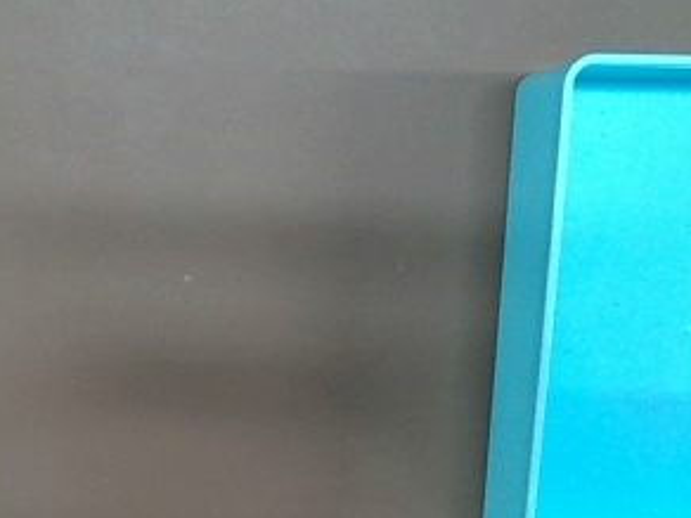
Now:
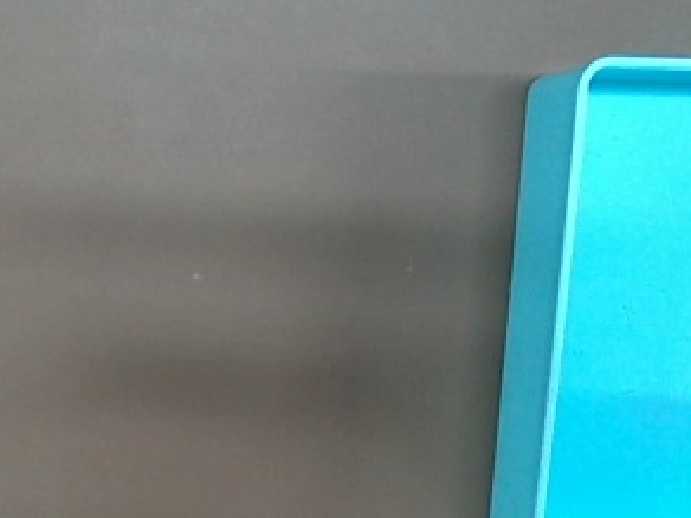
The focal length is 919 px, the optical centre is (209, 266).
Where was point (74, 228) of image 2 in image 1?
[65, 230]
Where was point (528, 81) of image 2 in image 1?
[516, 79]
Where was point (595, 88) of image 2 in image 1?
[581, 86]
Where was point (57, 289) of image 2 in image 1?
[49, 292]
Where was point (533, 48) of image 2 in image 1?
[521, 46]
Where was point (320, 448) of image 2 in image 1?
[313, 447]
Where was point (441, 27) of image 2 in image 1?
[429, 26]
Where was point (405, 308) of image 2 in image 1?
[397, 307]
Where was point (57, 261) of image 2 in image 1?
[49, 263]
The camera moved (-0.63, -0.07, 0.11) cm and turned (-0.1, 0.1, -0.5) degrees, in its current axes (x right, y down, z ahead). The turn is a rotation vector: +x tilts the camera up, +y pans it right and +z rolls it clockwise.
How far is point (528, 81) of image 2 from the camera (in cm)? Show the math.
Match in image 1: (516, 79)
Lens distortion: small
Corrected for the turn = (516, 79) rotated by (0.1, -0.1, 0.5) degrees = (516, 80)
Parallax in x = 516 - 528 = -12 px
Pixels from centre = 516 - 209 = 307 px
Depth = (focal length * move right - pixels from centre * move ahead) / parallax = (919 * (-0.63) - 307 * 0.11) / (-12) = (-578.97 - 33.77) / (-12) = -612.74 / (-12) = 51.1 cm
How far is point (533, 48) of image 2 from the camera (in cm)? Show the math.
Match in image 1: (521, 46)
Lens distortion: small
Corrected for the turn = (521, 46) rotated by (0.1, -0.1, 0.5) degrees = (521, 47)
Parallax in x = 521 - 533 = -12 px
Pixels from centre = 521 - 209 = 312 px
Depth = (focal length * move right - pixels from centre * move ahead) / parallax = (919 * (-0.63) - 312 * 0.11) / (-12) = (-578.97 - 34.32) / (-12) = -613.29 / (-12) = 51.1 cm
